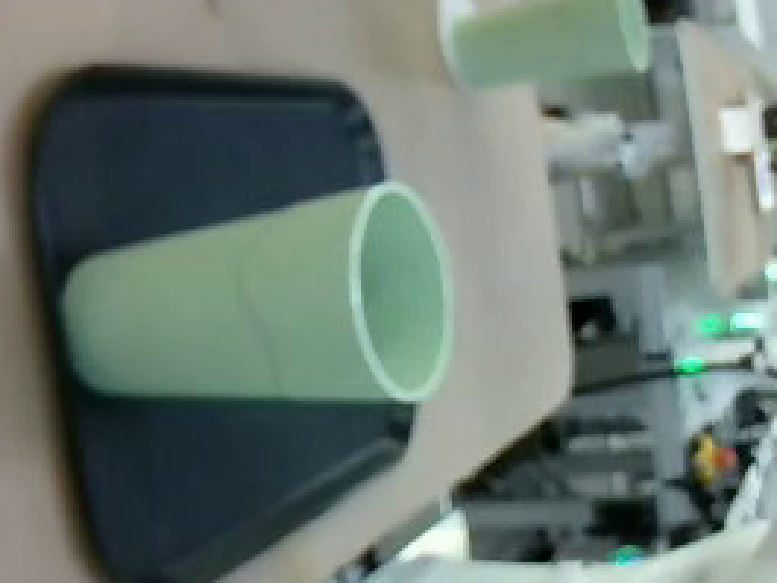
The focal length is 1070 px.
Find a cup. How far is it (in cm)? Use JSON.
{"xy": [315, 300], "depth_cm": 39.0}
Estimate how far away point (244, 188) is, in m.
0.610
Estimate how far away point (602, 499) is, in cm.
246.9
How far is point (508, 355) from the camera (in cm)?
95.5
